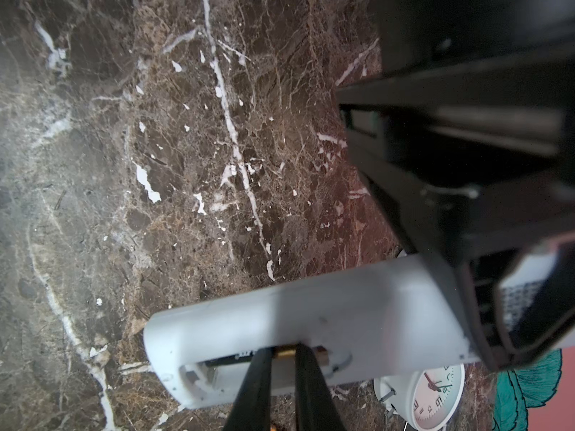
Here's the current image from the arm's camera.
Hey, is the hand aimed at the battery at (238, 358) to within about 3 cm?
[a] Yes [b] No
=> [a] Yes
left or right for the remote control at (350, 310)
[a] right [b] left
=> [a] right
